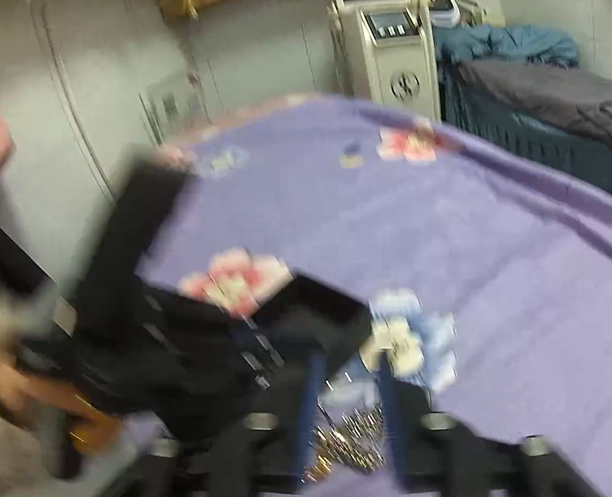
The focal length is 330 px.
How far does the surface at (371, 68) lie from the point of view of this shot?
49.1 inches

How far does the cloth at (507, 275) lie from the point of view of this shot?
11.7 inches

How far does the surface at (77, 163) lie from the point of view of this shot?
34.5 inches

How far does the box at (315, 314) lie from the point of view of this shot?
13.2 inches

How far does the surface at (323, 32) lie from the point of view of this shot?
62.4 inches

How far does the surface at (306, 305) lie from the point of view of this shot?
13.7 inches

